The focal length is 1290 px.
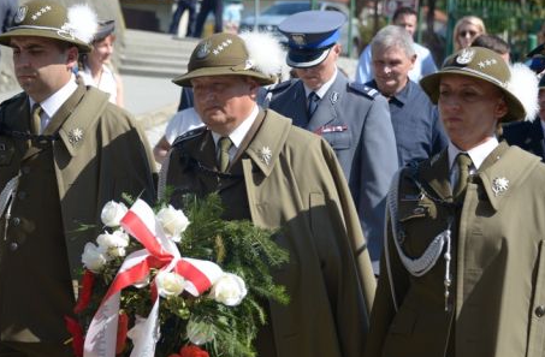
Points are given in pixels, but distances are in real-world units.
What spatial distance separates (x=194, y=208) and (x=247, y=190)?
1.11 ft

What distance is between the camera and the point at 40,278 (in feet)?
17.1

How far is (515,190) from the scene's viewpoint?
4.55m

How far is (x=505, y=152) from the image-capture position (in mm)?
4630

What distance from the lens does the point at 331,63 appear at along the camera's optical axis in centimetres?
665

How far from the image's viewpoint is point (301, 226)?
16.3 ft

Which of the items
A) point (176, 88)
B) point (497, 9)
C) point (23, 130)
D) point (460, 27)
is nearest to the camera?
point (23, 130)

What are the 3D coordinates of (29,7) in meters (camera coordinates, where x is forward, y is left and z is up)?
(5.27, 0.99, 0.70)

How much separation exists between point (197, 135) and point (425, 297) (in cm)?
117

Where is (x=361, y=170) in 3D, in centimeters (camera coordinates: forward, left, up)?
(638, -44, 4)

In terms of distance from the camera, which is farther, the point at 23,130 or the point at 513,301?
the point at 23,130

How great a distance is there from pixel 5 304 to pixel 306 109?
2049 mm

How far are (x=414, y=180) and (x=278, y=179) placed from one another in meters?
0.55

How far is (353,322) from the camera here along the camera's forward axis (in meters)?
4.98

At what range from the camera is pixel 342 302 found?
4.99m

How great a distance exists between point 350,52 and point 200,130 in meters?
26.4

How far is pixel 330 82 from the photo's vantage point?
660 cm

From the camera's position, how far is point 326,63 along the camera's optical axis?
21.7 ft

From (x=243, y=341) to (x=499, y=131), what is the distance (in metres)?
1.25

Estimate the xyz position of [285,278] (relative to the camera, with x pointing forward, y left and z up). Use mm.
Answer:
(4863, -50, -376)

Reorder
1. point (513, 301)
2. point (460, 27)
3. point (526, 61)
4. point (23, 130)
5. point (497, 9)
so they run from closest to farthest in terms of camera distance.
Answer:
point (513, 301) < point (23, 130) < point (526, 61) < point (460, 27) < point (497, 9)

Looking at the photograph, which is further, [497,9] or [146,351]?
[497,9]

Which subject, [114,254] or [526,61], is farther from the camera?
[526,61]
